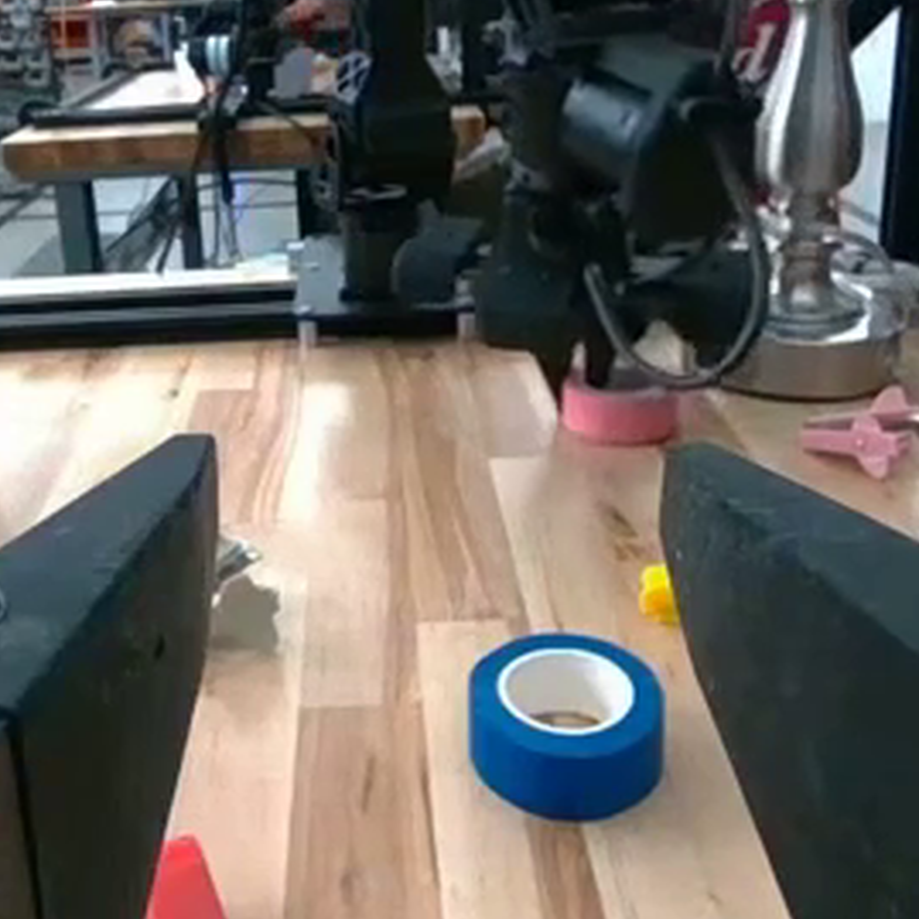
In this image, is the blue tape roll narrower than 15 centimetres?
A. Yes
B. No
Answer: A
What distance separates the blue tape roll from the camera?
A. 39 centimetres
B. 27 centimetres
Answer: A
